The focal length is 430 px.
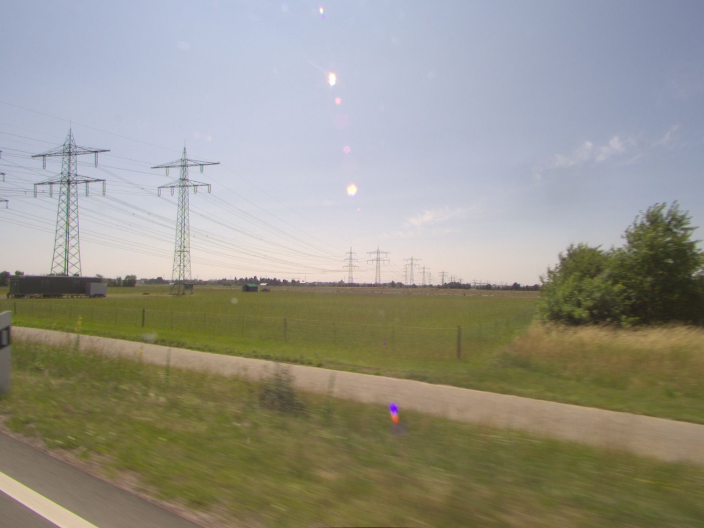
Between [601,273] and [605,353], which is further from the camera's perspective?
[601,273]

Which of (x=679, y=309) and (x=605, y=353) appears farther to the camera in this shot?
(x=679, y=309)

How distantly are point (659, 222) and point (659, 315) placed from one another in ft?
14.3

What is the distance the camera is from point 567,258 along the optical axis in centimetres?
2657

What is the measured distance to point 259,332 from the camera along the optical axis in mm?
21279

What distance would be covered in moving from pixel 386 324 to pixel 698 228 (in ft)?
52.3

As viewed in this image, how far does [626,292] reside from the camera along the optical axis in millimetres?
20704

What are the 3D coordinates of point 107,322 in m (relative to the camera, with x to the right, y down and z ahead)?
(-14.44, 3.31, 26.02)

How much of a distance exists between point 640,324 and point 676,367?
8.56 m

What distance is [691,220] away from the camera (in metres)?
20.1

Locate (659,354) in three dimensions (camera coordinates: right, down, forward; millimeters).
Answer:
(9883, 2797, 13486)

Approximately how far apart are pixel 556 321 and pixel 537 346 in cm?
640

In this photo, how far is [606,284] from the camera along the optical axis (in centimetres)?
1932

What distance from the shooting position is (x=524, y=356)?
13.3m

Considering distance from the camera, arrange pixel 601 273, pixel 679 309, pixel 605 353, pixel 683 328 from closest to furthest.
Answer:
pixel 605 353 → pixel 683 328 → pixel 679 309 → pixel 601 273

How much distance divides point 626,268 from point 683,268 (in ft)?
8.33

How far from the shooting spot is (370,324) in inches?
1000

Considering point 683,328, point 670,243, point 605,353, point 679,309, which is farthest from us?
point 670,243

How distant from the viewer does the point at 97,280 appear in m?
76.4

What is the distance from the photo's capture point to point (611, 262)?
71.2 feet

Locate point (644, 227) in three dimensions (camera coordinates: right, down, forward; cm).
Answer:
(1432, -170, 2070)

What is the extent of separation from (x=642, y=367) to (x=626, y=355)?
1.20m

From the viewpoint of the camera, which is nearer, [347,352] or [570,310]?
[347,352]
